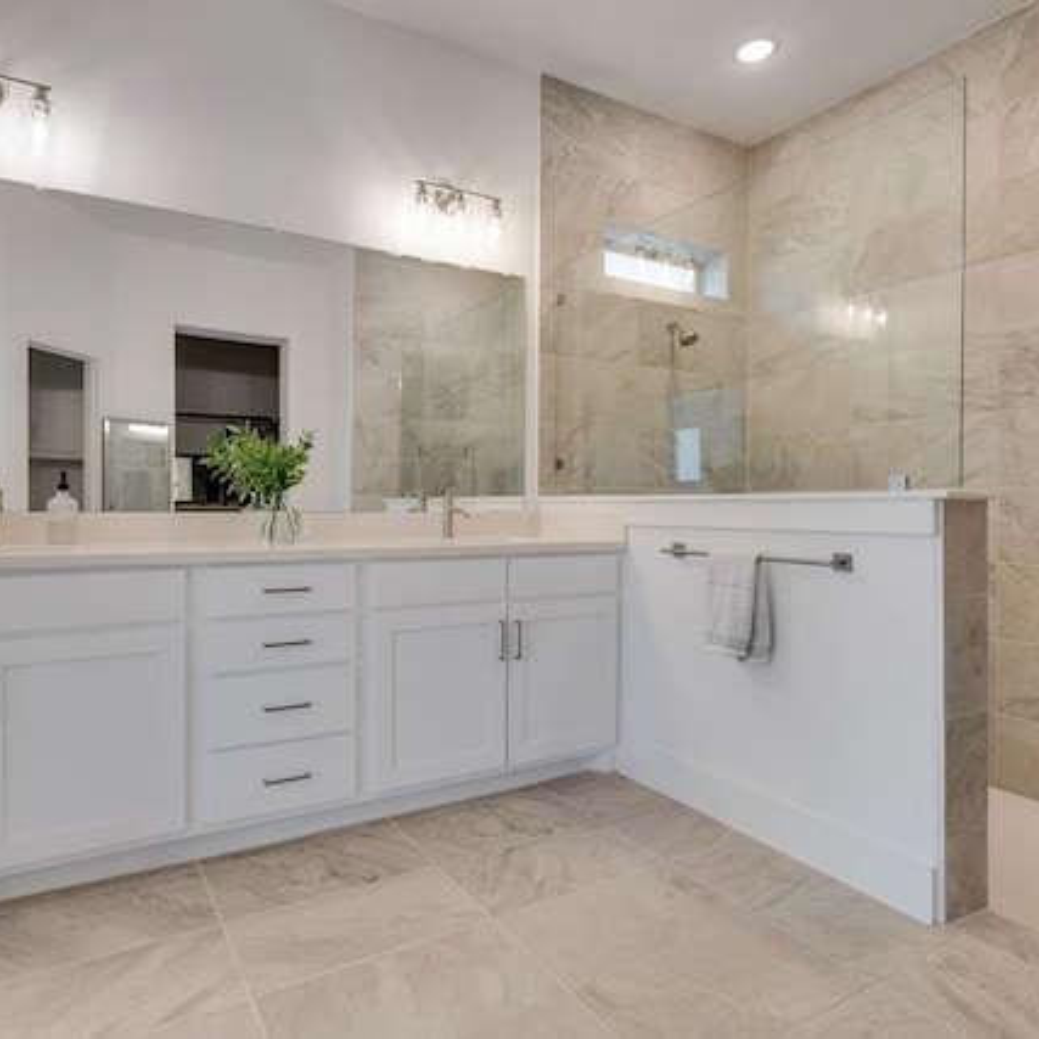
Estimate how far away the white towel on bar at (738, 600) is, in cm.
207.6
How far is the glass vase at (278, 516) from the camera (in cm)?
239.1
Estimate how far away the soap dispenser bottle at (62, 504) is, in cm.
212.1
